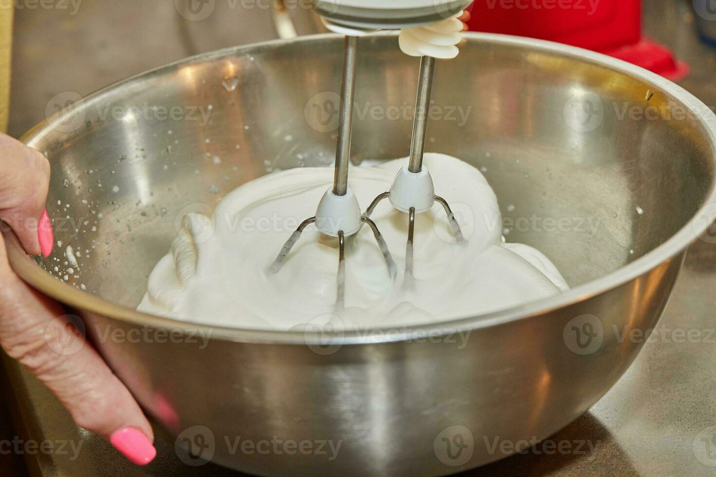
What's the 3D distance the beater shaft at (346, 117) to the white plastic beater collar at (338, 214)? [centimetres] 5.0 cm.
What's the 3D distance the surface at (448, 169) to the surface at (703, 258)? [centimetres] 15.6 cm.
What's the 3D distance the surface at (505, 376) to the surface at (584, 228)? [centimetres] 19.7 cm.
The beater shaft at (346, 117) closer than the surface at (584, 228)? Yes.
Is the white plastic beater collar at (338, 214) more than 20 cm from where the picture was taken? Yes.
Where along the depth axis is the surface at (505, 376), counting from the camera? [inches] 16.1 in.
